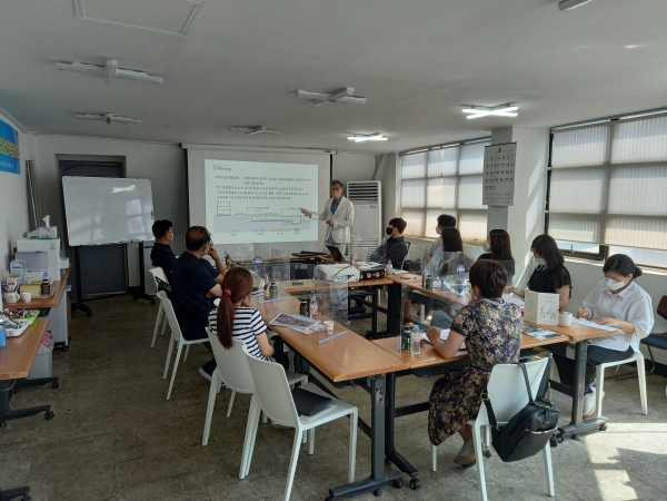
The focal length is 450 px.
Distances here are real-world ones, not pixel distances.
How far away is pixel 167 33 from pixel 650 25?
2.57 m

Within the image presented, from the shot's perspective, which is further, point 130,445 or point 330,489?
point 130,445

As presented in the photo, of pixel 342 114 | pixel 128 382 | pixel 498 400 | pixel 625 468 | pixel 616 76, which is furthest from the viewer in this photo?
pixel 342 114

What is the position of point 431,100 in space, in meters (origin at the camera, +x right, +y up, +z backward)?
(0.91, 1.39, -4.21)

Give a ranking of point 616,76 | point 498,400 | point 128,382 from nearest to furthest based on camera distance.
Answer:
point 498,400 < point 616,76 < point 128,382

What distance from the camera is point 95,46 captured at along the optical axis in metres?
2.71

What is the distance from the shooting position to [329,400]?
2.44 m

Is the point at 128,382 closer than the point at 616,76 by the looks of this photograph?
No

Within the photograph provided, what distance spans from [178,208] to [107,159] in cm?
132

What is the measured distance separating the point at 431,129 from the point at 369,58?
3274 millimetres

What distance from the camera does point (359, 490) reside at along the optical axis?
7.78ft

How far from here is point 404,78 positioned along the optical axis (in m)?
3.43

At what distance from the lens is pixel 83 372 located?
4.11 metres

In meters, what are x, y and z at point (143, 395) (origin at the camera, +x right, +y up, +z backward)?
(-1.52, -1.16, -3.63)

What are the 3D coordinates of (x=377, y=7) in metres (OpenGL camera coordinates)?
(0.21, 1.15, -2.15)

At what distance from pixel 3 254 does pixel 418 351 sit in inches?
156

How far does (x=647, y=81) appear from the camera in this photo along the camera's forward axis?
3484mm

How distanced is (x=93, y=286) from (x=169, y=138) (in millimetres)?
2730

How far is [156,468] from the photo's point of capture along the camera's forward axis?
264cm

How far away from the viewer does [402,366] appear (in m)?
2.35

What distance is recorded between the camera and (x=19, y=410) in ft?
10.5

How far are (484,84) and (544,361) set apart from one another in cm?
228

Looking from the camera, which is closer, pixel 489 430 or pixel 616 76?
pixel 489 430
